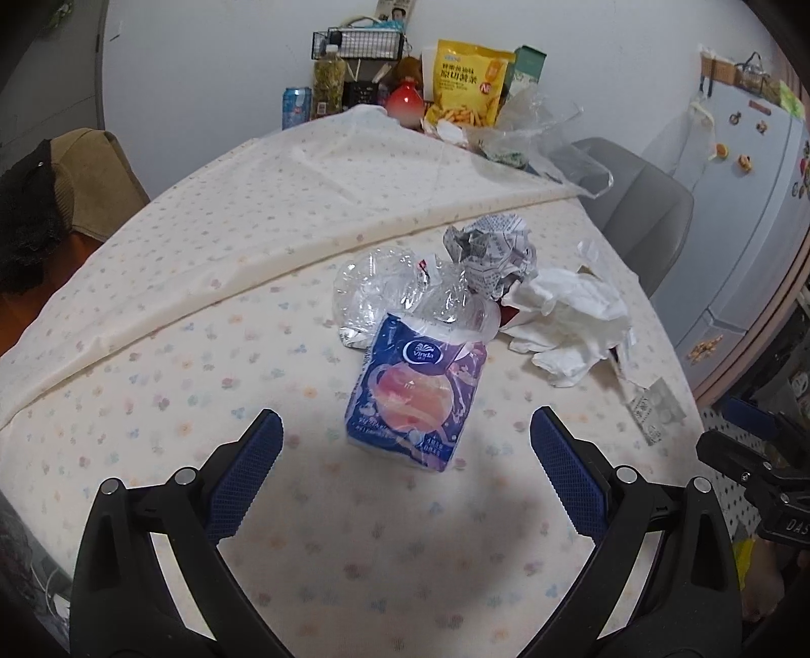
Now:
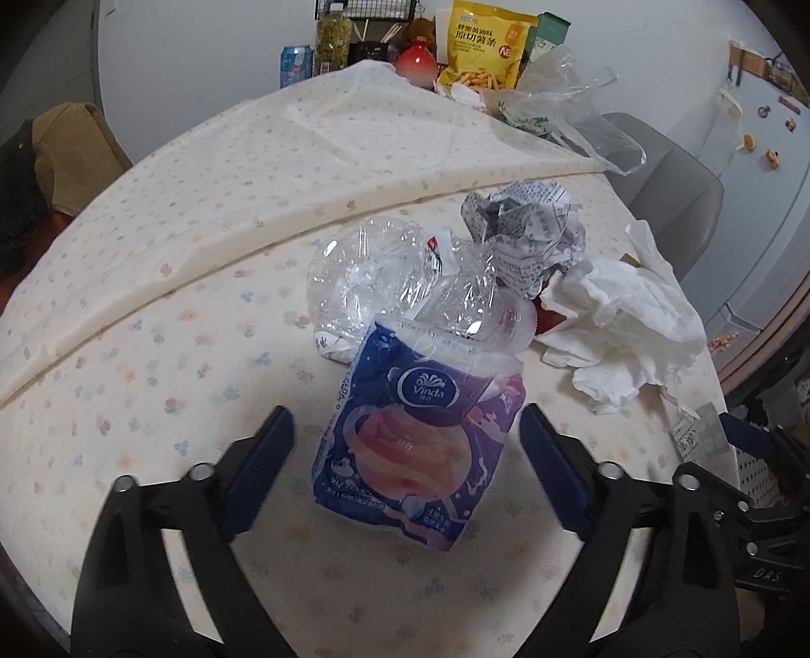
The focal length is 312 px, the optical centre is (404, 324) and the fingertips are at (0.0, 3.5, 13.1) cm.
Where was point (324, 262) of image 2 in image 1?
[344, 279]
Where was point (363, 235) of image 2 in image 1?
[372, 259]
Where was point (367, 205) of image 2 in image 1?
[371, 237]
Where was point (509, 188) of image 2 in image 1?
[479, 221]
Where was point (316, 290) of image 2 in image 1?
[339, 298]
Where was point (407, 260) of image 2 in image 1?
[405, 276]
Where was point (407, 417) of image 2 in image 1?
[410, 370]
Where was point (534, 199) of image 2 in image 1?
[498, 228]
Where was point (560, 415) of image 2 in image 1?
[525, 387]
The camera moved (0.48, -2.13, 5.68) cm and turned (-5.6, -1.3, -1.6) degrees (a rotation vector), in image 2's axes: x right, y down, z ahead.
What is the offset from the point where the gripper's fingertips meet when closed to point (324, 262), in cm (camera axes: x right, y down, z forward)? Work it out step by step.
Match in image 1: (344, 279)
Lens distortion: small
With the camera's turn undone = (344, 279) rotated by (5.6, 1.3, 1.6) degrees = (352, 246)
Disparity in x = 352 − 324 = 28 px
Pixels from centre = 352 − 404 = -52 px
Depth = (focal length × move right − pixels from centre × move ahead) / disparity = (312 × 0.48 − (-52) × 5.68) / 28 = (149.76 − (-295.36)) / 28 = 445.12 / 28 = 15.9 cm
Right of the camera ≈ -4.3 cm
Down from the camera ≈ -3.2 cm
From the fingertips = (right, down, depth) − fingertips = (-4.3, -3.2, 15.9) − (0.0, 3.5, 13.1) = (-4.3, -6.7, 2.8) cm
Would closing now pinch that exact spot? no
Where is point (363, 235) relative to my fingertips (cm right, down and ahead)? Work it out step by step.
Match in image 1: (372, 259)
Lens distortion: small
With the camera's turn undone = (372, 259) rotated by (5.6, 1.3, 1.6) degrees = (381, 226)
Disparity in x = 381 − 363 = 18 px
Pixels from centre = 381 − 404 = -23 px
Depth = (focal length × move right − pixels from centre × move ahead) / disparity = (312 × 0.48 − (-23) × 5.68) / 18 = (149.76 − (-130.64)) / 18 = 280.4 / 18 = 15.6 cm
Right of the camera ≈ -2.1 cm
Down from the camera ≈ -4.6 cm
From the fingertips = (right, down, depth) − fingertips = (-2.1, -4.6, 15.6) − (0.0, 3.5, 13.1) = (-2.1, -8.1, 2.5) cm
Would closing now pinch that exact spot? no
